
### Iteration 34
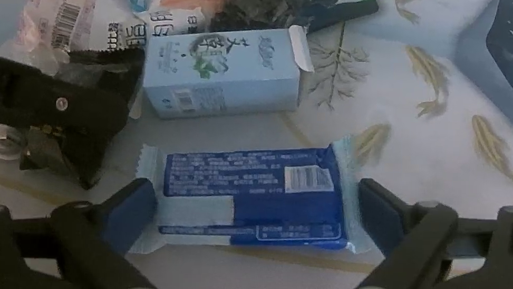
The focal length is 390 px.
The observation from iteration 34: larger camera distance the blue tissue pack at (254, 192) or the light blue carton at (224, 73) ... The light blue carton.

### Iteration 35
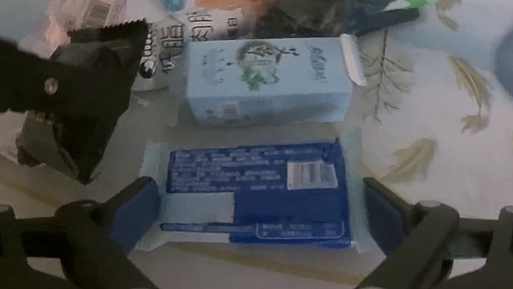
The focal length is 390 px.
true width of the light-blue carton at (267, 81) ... 1.5 inches.
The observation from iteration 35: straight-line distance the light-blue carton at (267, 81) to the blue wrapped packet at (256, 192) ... 2.1 inches.
